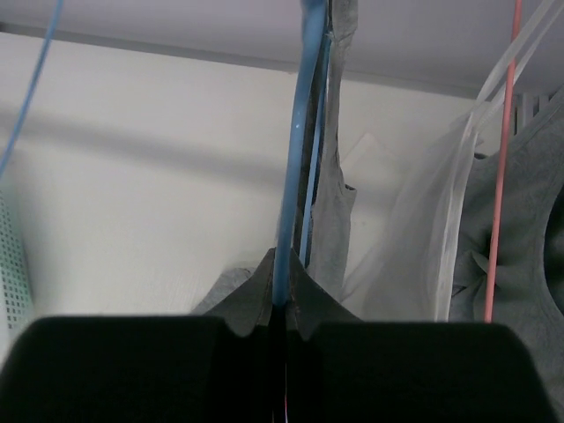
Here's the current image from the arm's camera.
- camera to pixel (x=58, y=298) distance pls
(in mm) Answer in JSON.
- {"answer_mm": 519}
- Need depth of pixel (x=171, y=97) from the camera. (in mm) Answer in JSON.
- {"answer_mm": 607}
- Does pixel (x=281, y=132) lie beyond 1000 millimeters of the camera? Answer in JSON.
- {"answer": false}
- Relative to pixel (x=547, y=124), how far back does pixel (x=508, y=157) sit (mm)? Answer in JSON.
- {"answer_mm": 55}
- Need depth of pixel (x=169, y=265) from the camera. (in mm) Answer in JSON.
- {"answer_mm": 525}
